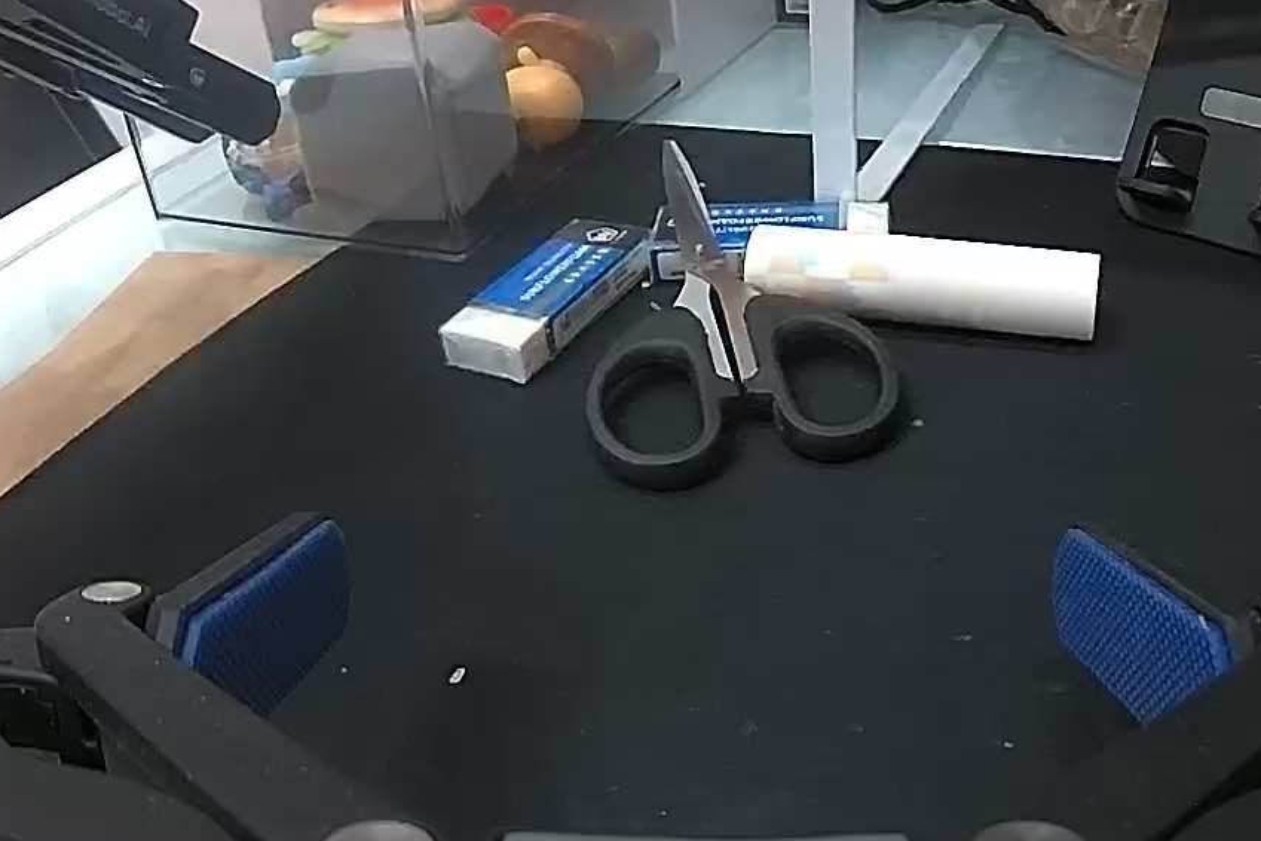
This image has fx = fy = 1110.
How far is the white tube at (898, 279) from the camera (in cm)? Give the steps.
Physical size ≈ 8.0 cm
Opposite edges: (744, 265), (1096, 297)
Size in the image = √((1096 − 744)² + (297 − 265)²) = 353 px
Depth = focal length × physical size / size in the image = 1110 × 8.0 / 353 = 25.2 cm
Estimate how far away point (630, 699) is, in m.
0.16
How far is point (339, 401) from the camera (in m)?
0.24
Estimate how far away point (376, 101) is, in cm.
29.0
